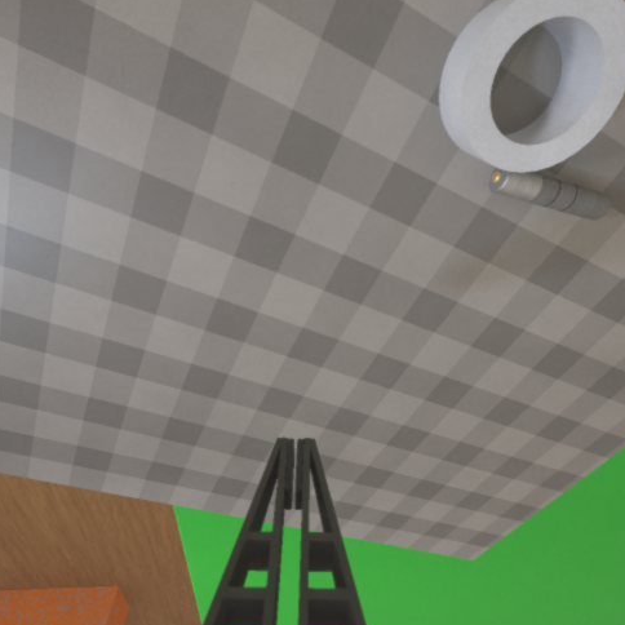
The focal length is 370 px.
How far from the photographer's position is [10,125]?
11.8 cm

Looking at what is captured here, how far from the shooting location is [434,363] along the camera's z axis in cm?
18.7

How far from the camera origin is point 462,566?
1.038ft

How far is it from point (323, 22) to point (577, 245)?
0.430 ft

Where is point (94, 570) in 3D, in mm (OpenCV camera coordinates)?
(-870, 1025, 1553)

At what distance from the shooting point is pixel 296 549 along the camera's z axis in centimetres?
28.5

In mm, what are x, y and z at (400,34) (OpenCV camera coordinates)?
(27, -85, 109)

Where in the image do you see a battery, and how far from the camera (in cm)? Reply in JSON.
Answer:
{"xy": [552, 193], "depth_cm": 12.9}

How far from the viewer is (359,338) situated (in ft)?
0.575

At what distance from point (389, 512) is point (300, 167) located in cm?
23.7

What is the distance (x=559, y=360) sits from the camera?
0.624 ft

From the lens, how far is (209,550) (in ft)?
0.915

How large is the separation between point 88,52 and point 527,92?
139mm

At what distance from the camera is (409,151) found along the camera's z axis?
12.8cm
